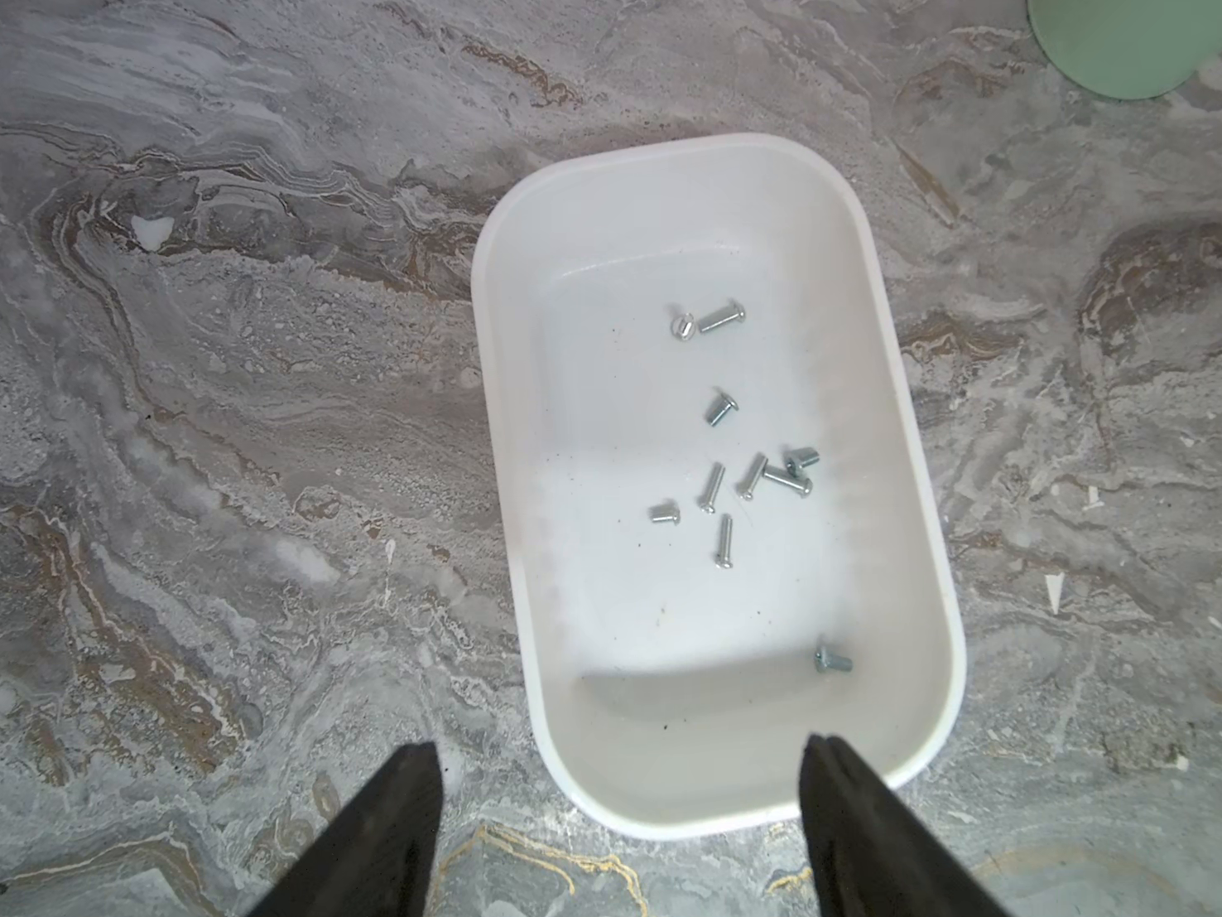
Question: Width of the shallow white plastic storage box please. Use mm. No need to be exact.
Answer: 158

Question: depth from camera for the tiny silvery-grey metal screw seen at [758, 465]
Use mm. No need to be exact.
Answer: 269

